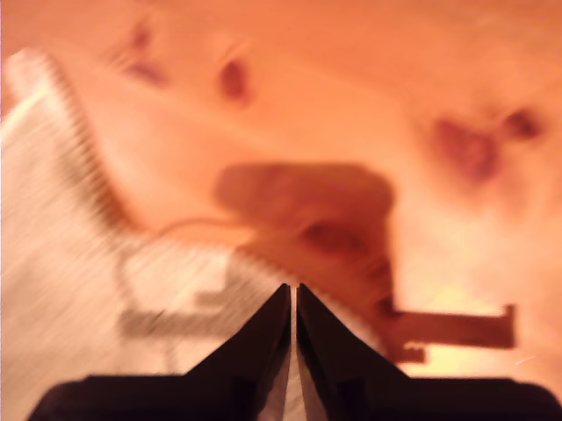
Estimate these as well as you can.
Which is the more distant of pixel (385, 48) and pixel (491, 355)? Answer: pixel (385, 48)
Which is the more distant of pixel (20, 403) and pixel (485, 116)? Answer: pixel (20, 403)
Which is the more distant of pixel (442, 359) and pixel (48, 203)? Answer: pixel (48, 203)
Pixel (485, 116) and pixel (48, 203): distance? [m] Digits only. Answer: 0.251
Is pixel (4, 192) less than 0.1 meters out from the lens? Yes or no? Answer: no
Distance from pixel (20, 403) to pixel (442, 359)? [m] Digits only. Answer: 0.239
